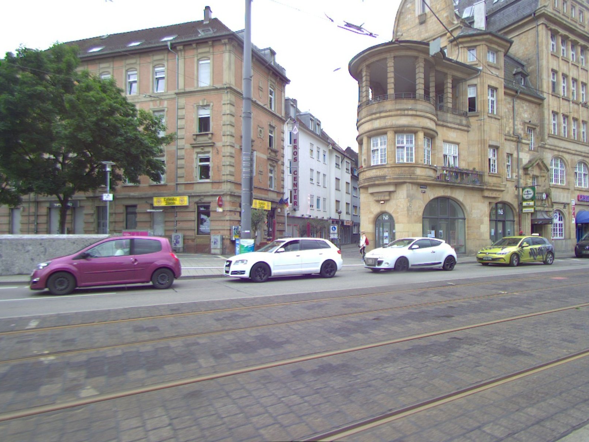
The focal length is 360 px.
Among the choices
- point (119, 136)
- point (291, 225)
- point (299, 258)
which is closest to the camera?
point (299, 258)

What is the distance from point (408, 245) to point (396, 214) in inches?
303

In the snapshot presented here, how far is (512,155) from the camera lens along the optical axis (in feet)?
89.9

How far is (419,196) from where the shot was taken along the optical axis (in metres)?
22.0

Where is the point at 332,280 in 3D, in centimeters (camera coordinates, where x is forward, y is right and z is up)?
(1111, 119, -175)

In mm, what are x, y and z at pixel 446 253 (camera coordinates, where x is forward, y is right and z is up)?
(15207, 6492, -1325)

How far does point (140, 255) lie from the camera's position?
32.7ft

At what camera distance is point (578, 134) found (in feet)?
109

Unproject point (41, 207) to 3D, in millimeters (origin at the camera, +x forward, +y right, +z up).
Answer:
(32044, -21780, 1088)

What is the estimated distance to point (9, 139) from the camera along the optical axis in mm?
20428

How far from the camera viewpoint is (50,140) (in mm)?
18395

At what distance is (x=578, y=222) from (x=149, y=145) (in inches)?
1446

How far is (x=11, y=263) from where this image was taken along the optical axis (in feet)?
41.8

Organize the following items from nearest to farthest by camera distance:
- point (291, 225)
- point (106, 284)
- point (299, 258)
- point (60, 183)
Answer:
point (106, 284) < point (299, 258) < point (60, 183) < point (291, 225)

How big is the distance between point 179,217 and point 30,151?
10.2m

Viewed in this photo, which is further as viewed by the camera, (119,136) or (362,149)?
(362,149)

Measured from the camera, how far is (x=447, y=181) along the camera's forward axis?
22707mm

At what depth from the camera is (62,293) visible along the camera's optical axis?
8.90 m

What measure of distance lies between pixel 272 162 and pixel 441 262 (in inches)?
836

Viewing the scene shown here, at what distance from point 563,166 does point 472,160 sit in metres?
13.1

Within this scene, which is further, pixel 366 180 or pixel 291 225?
pixel 291 225

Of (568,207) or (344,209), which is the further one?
(344,209)

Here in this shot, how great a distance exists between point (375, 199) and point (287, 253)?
39.9 feet
